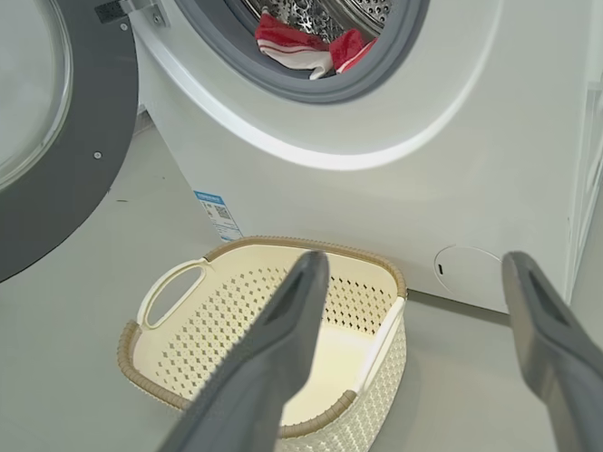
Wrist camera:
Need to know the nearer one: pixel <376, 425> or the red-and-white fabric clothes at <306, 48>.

That would be pixel <376, 425>.

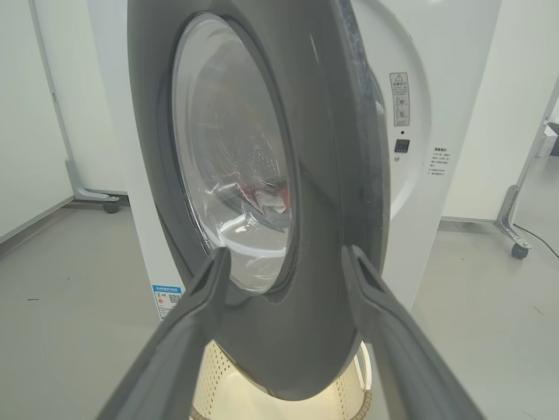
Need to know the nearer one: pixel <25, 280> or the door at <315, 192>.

That would be the door at <315, 192>.

